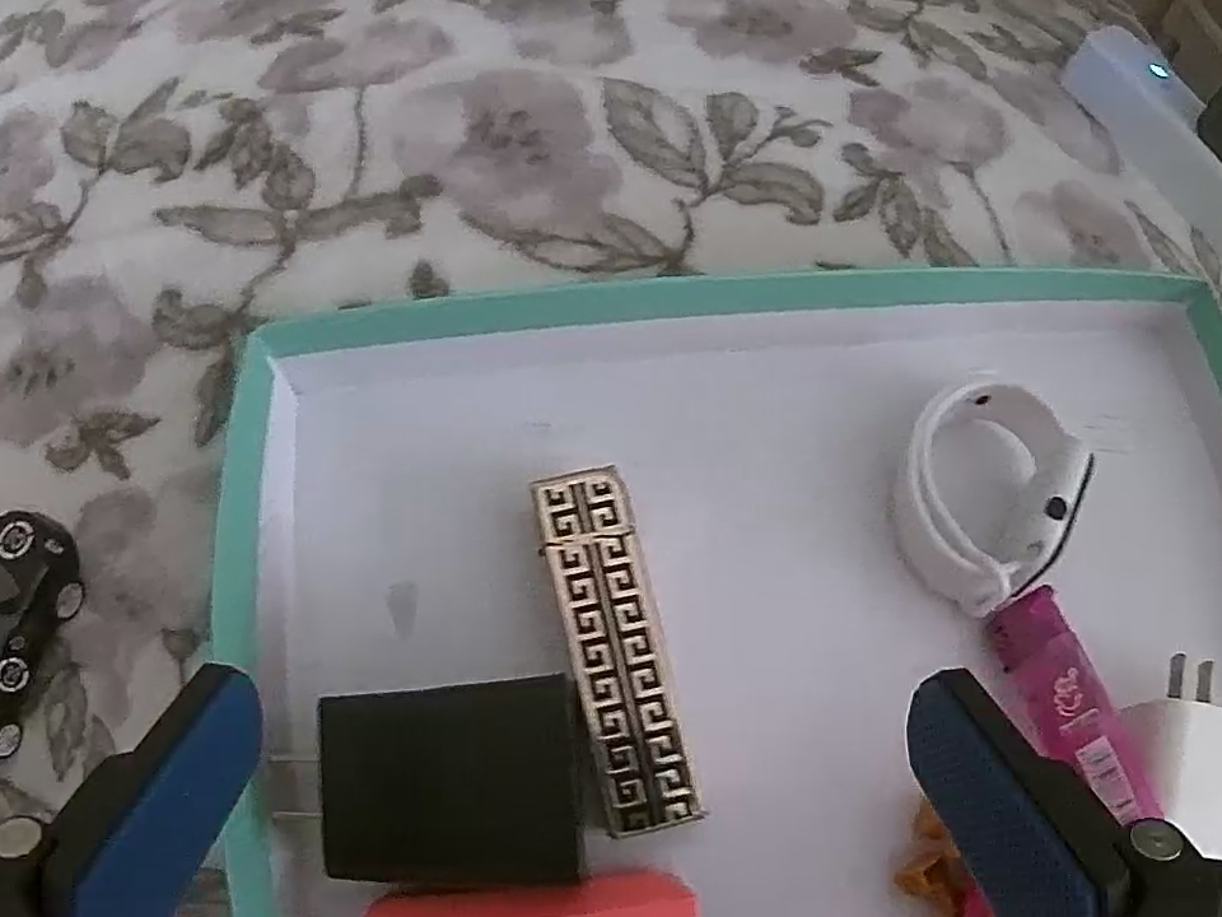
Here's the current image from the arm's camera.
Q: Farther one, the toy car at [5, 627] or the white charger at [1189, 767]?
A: The toy car sits farther back.
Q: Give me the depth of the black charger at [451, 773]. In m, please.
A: 0.137 meters or so.
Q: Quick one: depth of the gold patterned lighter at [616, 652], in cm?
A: Roughly 16.0 centimeters.
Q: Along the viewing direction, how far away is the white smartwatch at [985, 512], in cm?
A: Roughly 19.0 centimeters from the viewpoint.
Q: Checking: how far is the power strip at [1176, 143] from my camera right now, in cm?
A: 23.8 centimeters.
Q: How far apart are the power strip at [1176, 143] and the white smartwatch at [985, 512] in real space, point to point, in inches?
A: Straight line: 8.1 inches.
